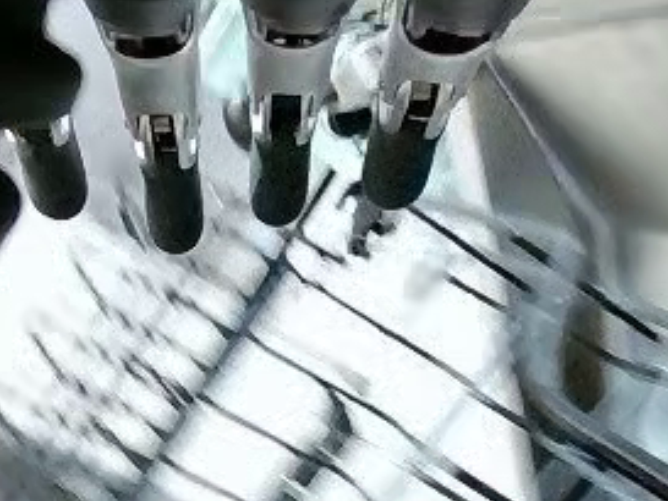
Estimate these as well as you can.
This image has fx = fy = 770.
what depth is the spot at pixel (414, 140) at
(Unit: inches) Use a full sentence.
Looking through the camera, the spot at pixel (414, 140) is about 6.6 inches away.
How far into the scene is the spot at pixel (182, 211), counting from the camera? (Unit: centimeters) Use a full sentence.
From the viewpoint of this photo, the spot at pixel (182, 211) is 17.8 centimeters away.
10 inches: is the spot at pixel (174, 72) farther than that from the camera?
Nope
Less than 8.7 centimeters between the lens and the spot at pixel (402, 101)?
Nope
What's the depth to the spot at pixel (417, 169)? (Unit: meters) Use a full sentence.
The range from the camera to the spot at pixel (417, 169) is 0.178 meters.
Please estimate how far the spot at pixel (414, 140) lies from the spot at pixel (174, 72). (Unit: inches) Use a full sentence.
The vector from the spot at pixel (414, 140) to the spot at pixel (174, 72) has a length of 2.0 inches.
